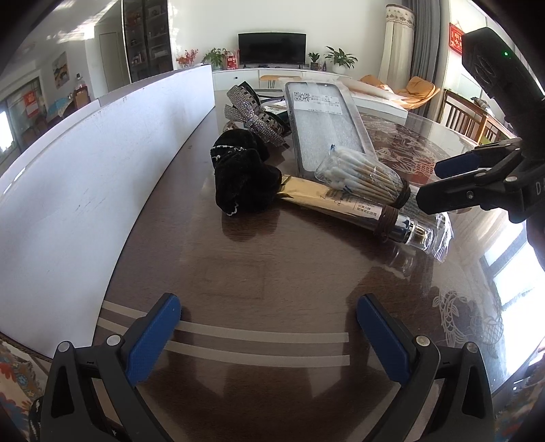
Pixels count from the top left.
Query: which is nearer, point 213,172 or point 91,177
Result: point 91,177
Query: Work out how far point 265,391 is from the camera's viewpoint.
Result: 3.3 inches
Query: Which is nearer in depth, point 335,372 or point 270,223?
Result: point 335,372
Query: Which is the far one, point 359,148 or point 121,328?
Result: point 359,148
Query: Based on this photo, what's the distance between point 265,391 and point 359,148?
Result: 8.7 inches
